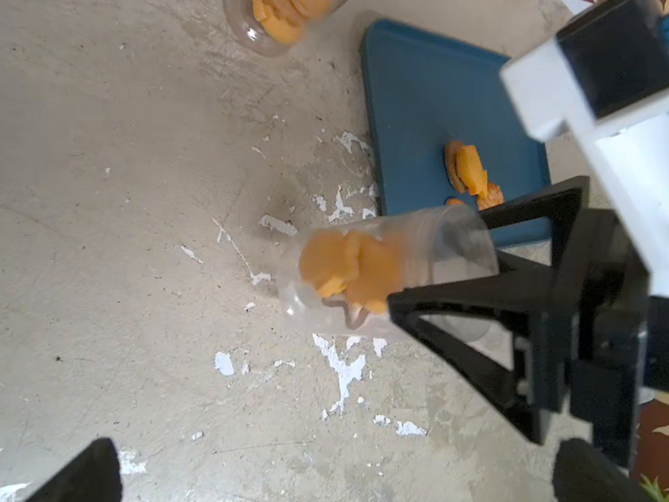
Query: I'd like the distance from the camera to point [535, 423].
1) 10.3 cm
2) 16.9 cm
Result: 2
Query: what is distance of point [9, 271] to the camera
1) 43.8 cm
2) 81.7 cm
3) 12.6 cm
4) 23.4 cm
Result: 4
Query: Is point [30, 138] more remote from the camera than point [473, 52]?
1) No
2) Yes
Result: 1
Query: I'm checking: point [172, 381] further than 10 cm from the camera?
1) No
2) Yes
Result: 2
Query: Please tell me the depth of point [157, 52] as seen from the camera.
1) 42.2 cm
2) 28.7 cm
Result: 2
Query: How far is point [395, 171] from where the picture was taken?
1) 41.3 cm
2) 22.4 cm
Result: 1
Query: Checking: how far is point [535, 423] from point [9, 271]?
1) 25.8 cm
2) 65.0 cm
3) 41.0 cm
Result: 1
